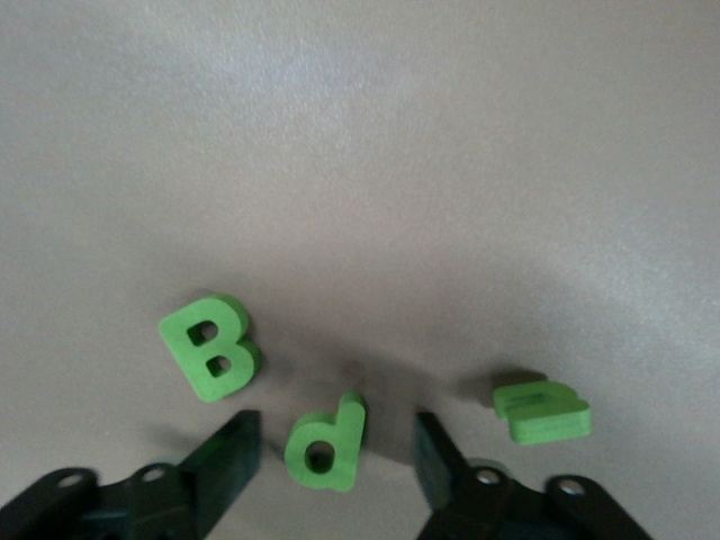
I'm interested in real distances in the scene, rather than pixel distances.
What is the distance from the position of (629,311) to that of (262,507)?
0.469ft

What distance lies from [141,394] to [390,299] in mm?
90

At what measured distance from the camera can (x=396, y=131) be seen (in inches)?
5.26

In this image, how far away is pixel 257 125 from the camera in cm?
13.3

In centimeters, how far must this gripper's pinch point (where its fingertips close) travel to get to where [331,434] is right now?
2.4

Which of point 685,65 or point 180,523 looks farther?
point 685,65

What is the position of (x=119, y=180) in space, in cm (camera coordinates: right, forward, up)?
(-7.6, 13.5, 2.9)

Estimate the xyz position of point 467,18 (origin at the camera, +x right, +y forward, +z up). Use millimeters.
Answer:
(31, 129, 76)

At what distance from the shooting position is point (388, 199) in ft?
0.449

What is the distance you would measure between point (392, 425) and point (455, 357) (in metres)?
0.032

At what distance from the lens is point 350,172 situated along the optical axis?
0.445 ft

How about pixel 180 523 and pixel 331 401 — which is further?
pixel 331 401

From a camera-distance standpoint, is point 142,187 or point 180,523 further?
point 142,187

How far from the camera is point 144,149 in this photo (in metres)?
0.134

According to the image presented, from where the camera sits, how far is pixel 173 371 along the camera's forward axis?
0.476ft

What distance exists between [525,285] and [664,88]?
73 millimetres

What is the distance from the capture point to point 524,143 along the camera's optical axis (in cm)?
13.5

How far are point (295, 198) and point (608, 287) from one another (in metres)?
0.105

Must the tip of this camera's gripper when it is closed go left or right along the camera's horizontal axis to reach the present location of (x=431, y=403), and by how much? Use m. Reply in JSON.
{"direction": "right", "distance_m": 0.033}

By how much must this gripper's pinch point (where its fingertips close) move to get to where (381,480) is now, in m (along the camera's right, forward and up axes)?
(0.017, -0.012, -0.010)

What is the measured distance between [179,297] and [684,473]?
0.605 feet

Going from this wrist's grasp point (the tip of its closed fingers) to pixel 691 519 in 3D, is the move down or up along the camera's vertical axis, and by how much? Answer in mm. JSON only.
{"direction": "down", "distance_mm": 25}

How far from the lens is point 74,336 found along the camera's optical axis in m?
0.143

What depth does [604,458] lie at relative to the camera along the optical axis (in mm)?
152

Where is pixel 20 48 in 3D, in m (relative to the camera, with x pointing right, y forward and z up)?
(-0.102, 0.129, 0.067)
